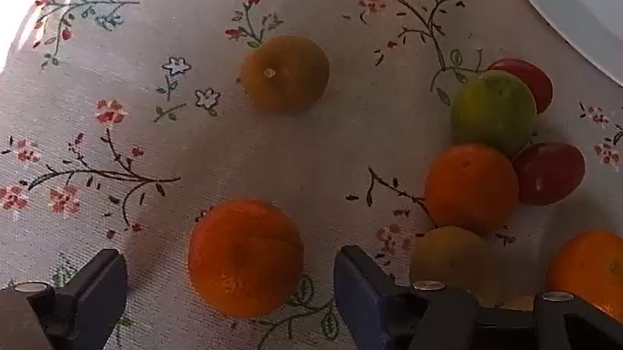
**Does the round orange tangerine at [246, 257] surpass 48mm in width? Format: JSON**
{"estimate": false}

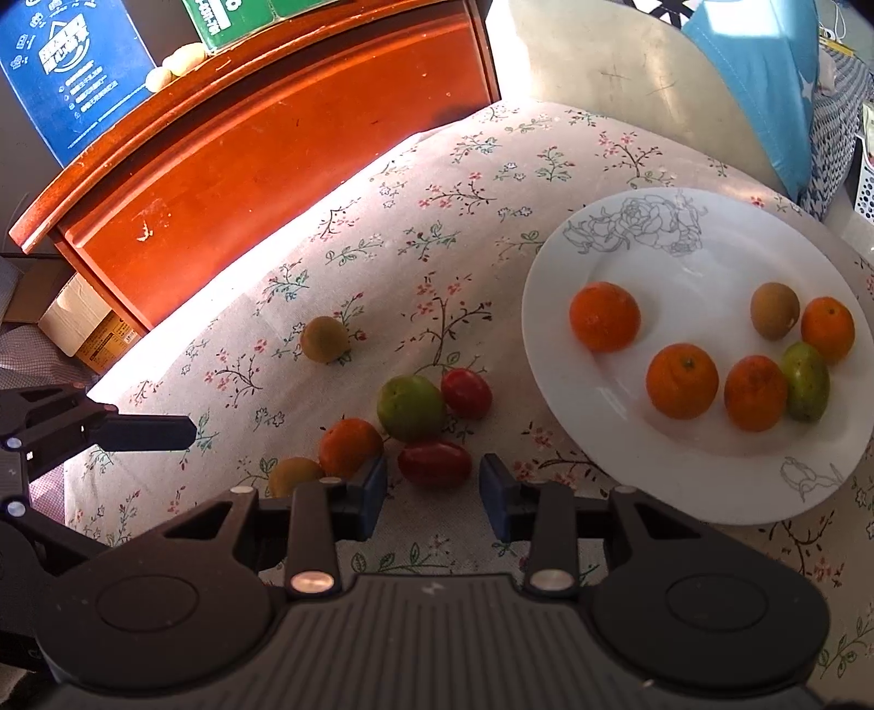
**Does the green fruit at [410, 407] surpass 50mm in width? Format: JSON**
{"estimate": false}

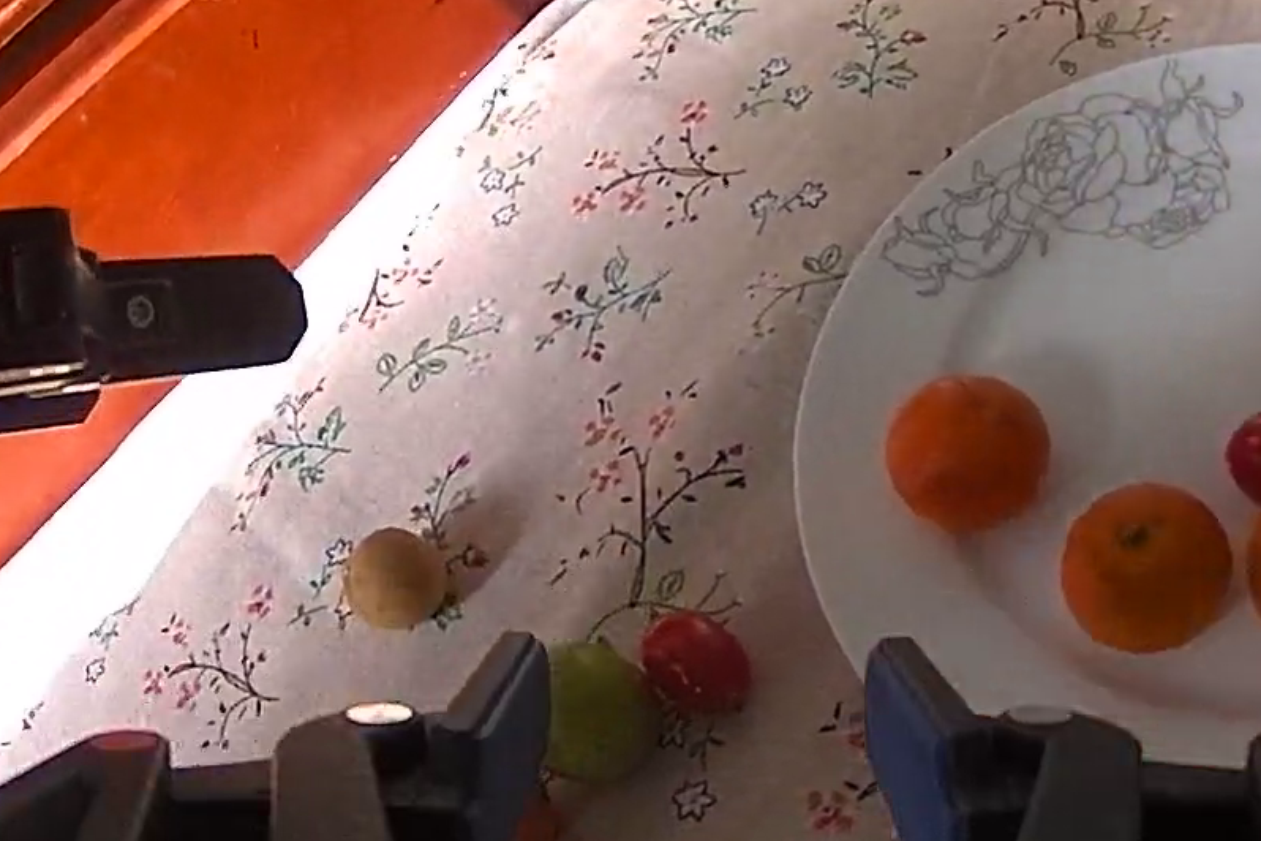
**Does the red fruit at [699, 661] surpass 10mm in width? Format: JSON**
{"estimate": true}

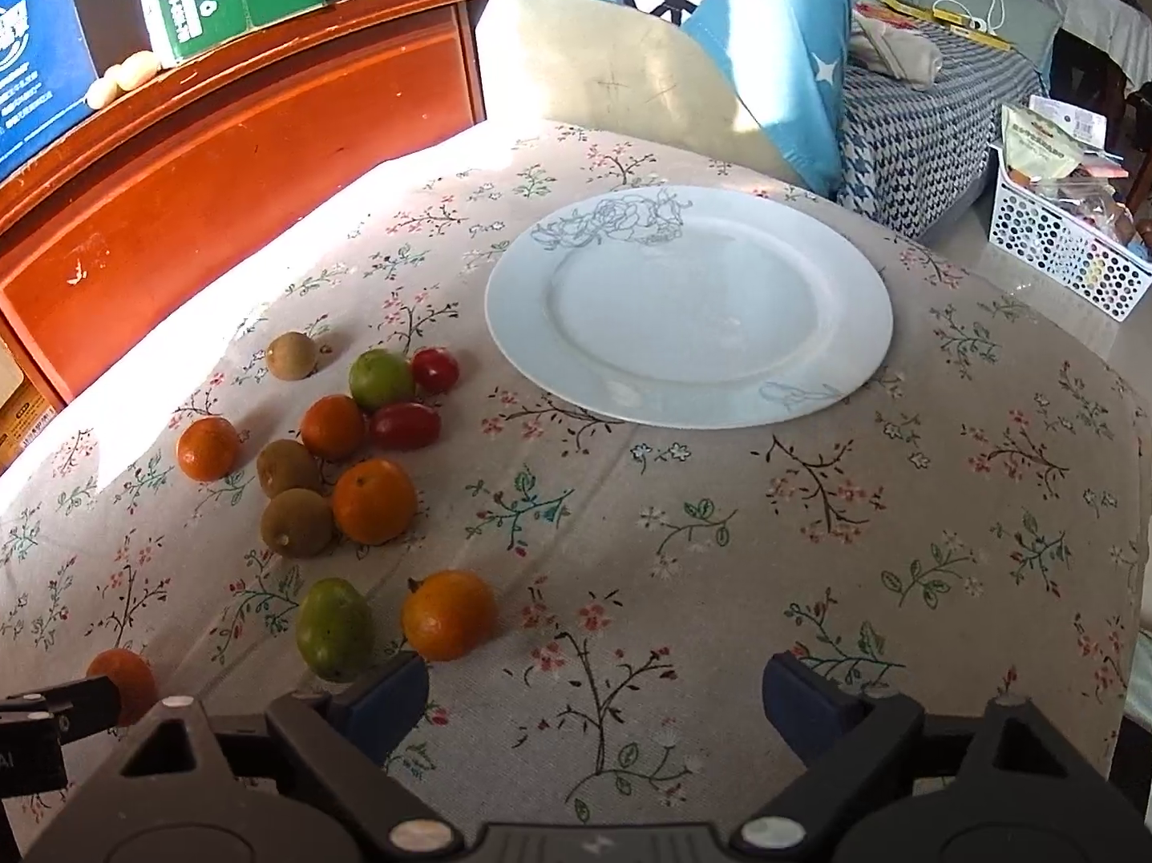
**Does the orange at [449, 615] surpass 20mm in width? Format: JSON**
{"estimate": true}

